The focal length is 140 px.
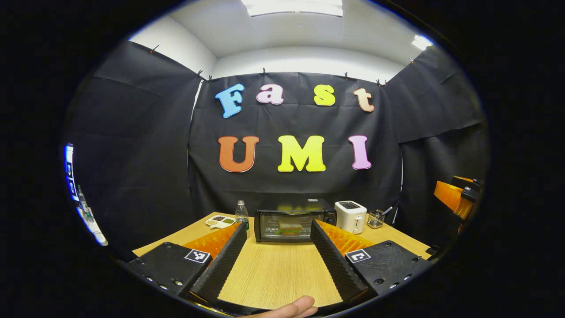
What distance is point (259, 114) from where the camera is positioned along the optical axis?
1026mm

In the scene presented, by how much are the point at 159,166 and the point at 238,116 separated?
2.354 feet

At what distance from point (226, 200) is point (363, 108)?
4.415ft

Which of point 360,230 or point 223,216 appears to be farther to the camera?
point 223,216

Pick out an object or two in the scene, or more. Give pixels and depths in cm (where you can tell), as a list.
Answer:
- bottle [241,213]: 55.0 cm
- wire holder [375,218]
- wooden tabletop [273,273]
- white toaster [350,217]: 52.5 cm
- oven [293,225]: 52.1 cm
- small dish [220,221]: 68.2 cm

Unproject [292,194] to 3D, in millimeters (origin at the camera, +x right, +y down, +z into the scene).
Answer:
(82, 250, 943)

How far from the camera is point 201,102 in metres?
0.969

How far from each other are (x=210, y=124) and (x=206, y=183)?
20.61 inches

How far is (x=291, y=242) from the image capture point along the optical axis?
20.76 inches

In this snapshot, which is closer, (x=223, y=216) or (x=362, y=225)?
(x=362, y=225)

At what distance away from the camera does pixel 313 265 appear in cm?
35.5

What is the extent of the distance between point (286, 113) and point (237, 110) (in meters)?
0.392

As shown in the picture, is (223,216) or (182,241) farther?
(223,216)

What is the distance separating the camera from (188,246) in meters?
0.072

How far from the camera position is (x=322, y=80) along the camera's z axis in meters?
1.023

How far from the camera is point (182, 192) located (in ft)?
2.685

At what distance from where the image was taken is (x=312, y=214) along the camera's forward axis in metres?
0.501

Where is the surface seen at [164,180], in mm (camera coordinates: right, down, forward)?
(-758, 139, 682)
